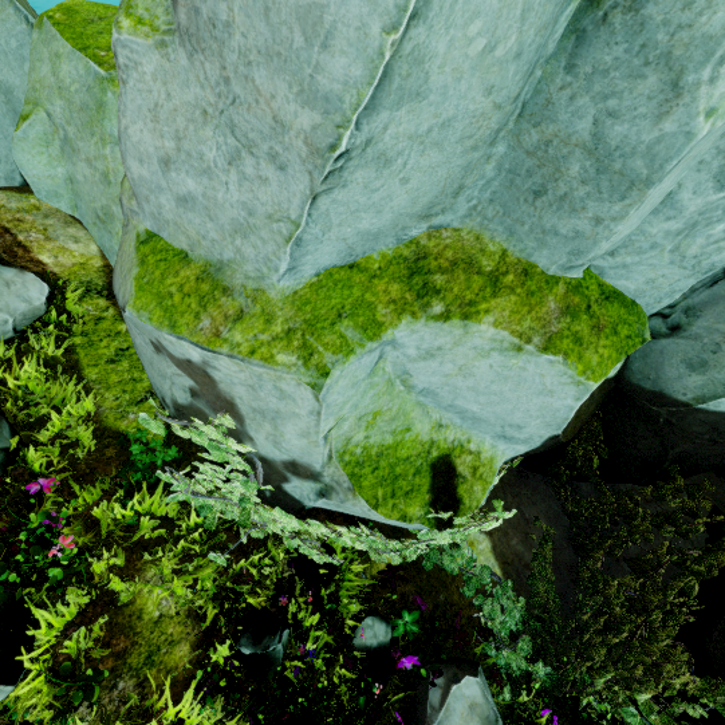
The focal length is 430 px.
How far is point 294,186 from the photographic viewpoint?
2627 mm

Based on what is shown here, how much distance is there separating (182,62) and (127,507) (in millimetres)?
3582

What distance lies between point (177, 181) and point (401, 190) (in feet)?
5.78

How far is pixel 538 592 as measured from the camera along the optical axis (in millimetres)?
5155

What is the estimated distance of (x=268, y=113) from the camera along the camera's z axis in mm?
2411

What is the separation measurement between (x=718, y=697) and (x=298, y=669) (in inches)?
127

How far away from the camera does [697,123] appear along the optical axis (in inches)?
92.3

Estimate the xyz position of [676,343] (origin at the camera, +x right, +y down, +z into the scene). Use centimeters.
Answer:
(272, -17, 377)

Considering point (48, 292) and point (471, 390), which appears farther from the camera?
point (48, 292)

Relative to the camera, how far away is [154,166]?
10.8ft

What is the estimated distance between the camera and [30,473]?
12.4 feet

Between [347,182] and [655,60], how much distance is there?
5.75ft

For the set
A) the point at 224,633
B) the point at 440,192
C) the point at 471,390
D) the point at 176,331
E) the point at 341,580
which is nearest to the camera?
the point at 440,192

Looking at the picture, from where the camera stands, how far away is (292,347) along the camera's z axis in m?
3.23

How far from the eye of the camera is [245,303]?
3.32 meters

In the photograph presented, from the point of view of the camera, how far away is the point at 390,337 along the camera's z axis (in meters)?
3.30

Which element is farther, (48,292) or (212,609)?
(48,292)

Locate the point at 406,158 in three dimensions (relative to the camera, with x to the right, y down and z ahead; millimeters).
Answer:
(269, -1255, 2593)

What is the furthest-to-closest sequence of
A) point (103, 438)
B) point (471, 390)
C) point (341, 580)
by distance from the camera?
point (341, 580), point (103, 438), point (471, 390)

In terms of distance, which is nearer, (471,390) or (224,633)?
(471,390)

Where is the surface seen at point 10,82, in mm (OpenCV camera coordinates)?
(-4176, -3322, 4881)

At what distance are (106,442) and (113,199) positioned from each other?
9.68ft

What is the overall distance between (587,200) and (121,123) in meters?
3.50
